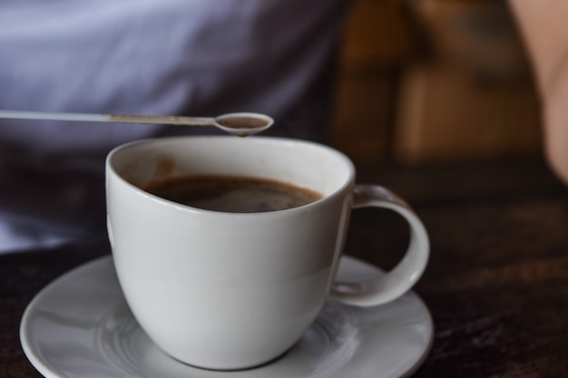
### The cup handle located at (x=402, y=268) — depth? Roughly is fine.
Looks like 39cm.

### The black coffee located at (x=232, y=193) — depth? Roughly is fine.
Looks like 40cm.

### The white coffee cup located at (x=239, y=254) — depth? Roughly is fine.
Looks like 34cm.

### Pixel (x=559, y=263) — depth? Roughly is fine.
Looks like 46cm.

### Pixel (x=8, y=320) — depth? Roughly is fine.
Looks like 38cm.

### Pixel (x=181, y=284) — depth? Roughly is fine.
Looks like 34cm.

